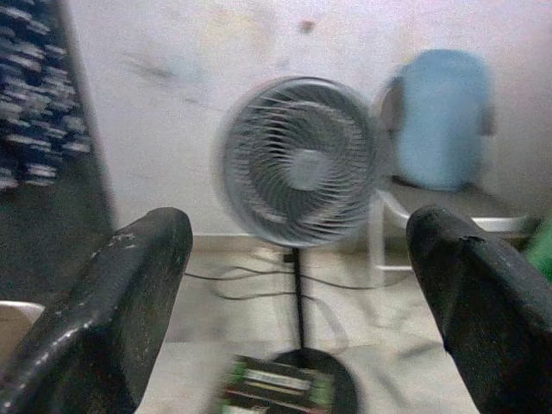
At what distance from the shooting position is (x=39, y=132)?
0.760m

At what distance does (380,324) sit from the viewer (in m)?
1.099

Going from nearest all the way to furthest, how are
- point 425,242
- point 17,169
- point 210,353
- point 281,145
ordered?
point 425,242
point 281,145
point 17,169
point 210,353

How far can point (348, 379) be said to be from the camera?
0.907m

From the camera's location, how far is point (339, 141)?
53.1 cm

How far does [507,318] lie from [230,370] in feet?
2.753

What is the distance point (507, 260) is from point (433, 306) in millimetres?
24

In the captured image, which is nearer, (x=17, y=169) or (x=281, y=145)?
(x=281, y=145)

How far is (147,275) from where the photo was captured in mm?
68

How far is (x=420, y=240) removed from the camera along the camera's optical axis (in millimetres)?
93

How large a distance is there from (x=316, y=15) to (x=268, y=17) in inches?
5.93

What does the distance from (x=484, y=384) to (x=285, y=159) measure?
46.5 cm

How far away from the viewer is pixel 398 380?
930 mm

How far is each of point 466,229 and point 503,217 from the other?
106.0cm

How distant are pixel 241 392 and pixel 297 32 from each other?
102.9 centimetres

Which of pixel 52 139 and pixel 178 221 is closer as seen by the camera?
pixel 178 221

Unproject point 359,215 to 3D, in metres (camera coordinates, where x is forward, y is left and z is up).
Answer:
(0.557, -0.129, -0.011)

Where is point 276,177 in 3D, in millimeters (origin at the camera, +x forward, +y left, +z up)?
(530, 2, 46)

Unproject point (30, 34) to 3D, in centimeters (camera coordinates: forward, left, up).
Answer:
(81.9, 58.2, 41.0)

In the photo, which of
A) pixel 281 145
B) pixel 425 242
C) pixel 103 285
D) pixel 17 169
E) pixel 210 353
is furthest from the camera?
pixel 210 353

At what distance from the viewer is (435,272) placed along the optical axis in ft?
0.275

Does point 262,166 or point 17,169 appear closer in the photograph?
point 262,166

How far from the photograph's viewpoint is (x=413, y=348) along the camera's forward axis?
1021 millimetres
